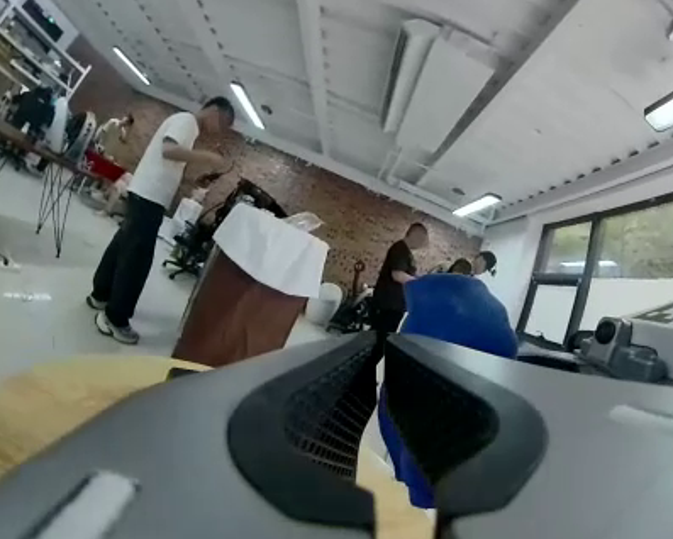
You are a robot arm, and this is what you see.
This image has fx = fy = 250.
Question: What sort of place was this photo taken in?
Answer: An indoor workshop or office space

Question: farther from camera: point x=348, y=5 than point x=231, y=141?
Answer: Nope

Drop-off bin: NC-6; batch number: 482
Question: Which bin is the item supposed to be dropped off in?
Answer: It should be dropped off in bin NC-6.

Question: distance from camera to the cloth at x=455, y=317, in m?
Answer: 0.14

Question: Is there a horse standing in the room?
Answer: No, there is no horse in the room.

Question: the depth at point x=585, y=282, in m?
Answer: 2.11

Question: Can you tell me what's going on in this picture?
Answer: A tilted view past a dark gripper shows a bright room with a brick wall, where several people are standing around and a large blue object sits just beyond the jaws.

